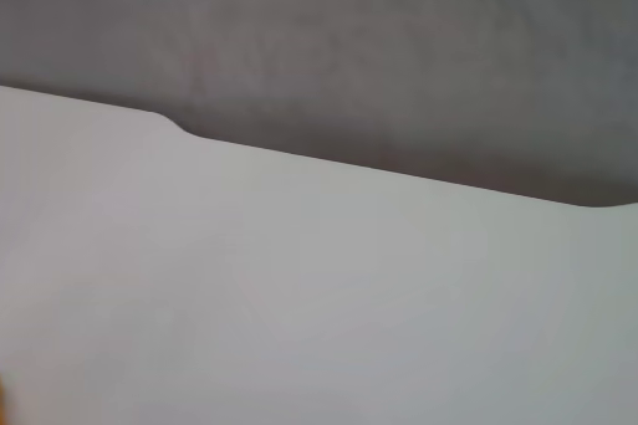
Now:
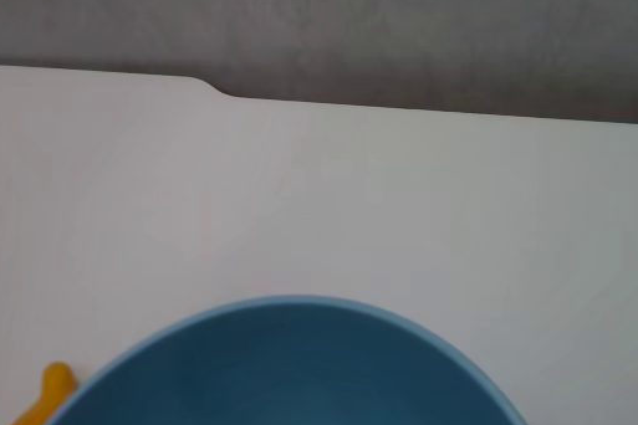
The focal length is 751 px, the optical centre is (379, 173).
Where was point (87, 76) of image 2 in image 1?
[53, 101]
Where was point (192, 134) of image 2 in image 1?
[148, 167]
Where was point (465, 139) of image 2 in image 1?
[410, 200]
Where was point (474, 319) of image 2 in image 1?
[396, 366]
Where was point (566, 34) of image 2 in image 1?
[513, 113]
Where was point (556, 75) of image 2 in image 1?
[501, 150]
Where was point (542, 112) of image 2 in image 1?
[486, 184]
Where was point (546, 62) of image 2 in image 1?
[493, 137]
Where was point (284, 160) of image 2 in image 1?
[234, 200]
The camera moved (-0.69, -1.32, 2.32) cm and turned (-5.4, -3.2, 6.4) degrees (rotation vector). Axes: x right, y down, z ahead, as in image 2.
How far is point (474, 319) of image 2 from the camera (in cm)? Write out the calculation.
In image 1: (396, 366)
Lens distortion: small
Without the rotation = (396, 366) rotated by (5.4, 3.2, -6.4) degrees = (454, 287)
Shift in y = 287 − 319 = -32 px
Pixels from centre = 287 − 173 = 114 px
Depth = (focal length × move down − pixels from centre × move ahead) ÷ shift = (751 × (-1.32) − 114 × 2.32) ÷ (-32) = (-991.32 − 264.48) ÷ (-32) = -1255.8 ÷ (-32) = 39.2 cm
